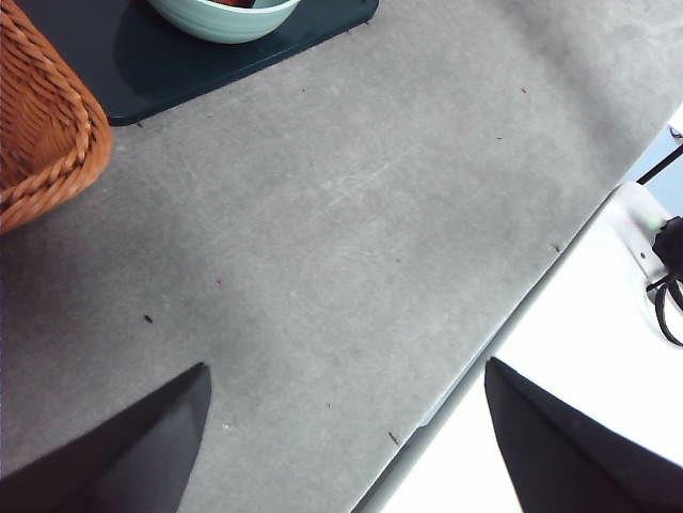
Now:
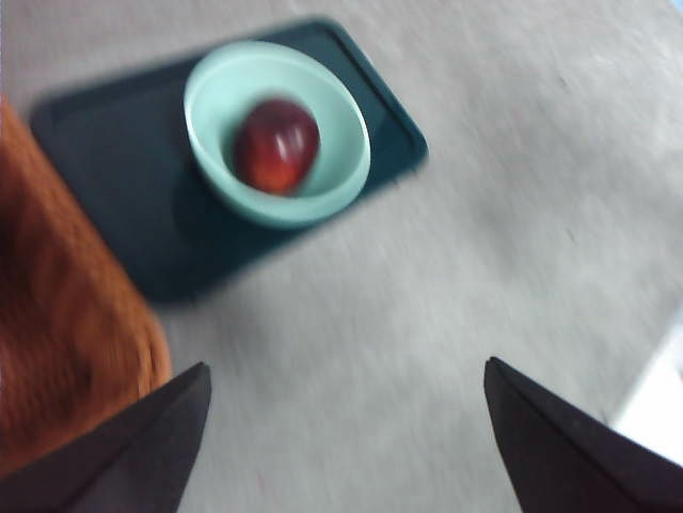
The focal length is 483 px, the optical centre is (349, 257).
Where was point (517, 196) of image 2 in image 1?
[470, 51]
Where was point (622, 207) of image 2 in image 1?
[573, 71]
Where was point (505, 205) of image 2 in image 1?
[458, 59]
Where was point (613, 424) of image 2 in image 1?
[565, 259]
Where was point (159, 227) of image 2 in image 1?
[97, 45]
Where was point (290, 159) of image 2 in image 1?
out of view
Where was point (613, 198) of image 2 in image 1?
[564, 62]
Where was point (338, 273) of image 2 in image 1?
[291, 106]
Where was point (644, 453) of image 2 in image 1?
on the gripper
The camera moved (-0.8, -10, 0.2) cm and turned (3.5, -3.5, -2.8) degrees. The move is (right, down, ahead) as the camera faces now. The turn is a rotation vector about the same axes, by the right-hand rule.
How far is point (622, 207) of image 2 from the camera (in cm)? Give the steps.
Same point in image 1: (573, 71)
Lens distortion: small
With the camera's turn undone = (573, 71) rotated by (-3.5, 3.5, 2.8) degrees = (613, 111)
Disparity in y = 111 − 207 = -96 px
Pixels from centre = 111 − 257 = -146 px
Depth = (focal length × move down − pixels from centre × move ahead) ÷ disparity = (483 × (-10) − (-146) × 0.2) ÷ (-96) = (-4830 − (-29.2)) ÷ (-96) = -4800.8 ÷ (-96) = 50.0 cm
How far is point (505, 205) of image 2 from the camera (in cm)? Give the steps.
Same point in image 1: (458, 59)
Lens distortion: small
With the camera's turn undone = (458, 59) rotated by (-3.5, 3.5, 2.8) degrees = (495, 96)
Disparity in y = 96 − 205 = -109 px
Pixels from centre = 96 − 257 = -161 px
Depth = (focal length × move down − pixels from centre × move ahead) ÷ disparity = (483 × (-10) − (-161) × 0.2) ÷ (-109) = (-4830 − (-32.2)) ÷ (-109) = -4797.8 ÷ (-109) = 44.0 cm
